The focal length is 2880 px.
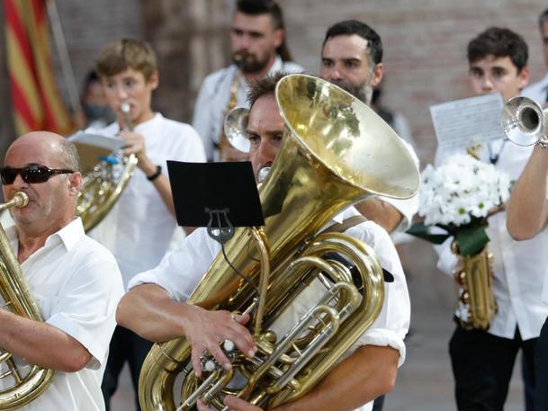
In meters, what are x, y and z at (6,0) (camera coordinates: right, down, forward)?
(-2.43, -1.87, 26.36)

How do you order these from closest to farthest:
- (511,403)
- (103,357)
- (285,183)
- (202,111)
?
1. (285,183)
2. (103,357)
3. (202,111)
4. (511,403)

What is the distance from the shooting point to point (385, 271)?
749 cm

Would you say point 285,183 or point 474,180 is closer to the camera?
point 285,183

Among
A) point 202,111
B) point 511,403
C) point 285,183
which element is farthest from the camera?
point 511,403

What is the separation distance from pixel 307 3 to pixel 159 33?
181 centimetres

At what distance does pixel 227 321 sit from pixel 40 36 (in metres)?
20.0

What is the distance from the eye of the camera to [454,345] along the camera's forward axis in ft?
40.7

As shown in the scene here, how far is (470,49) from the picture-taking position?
43.4 ft

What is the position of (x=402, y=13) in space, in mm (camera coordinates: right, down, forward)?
(1165, -1736, 26095)

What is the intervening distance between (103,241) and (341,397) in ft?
18.6

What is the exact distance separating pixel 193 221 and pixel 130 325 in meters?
0.63

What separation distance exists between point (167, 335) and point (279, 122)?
2.26 ft

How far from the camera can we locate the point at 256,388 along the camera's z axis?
736 centimetres

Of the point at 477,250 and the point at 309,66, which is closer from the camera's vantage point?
the point at 477,250

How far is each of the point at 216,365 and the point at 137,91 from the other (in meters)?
6.00

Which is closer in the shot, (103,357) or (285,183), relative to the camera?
(285,183)

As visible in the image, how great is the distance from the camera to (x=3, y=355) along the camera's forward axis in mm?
8513

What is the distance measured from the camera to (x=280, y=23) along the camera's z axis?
14.1 m

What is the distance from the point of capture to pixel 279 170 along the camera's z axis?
717 centimetres

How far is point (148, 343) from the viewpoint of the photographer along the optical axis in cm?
1242

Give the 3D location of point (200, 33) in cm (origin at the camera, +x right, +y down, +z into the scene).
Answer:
(-71, -165, 2777)

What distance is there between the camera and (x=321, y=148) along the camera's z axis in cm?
723
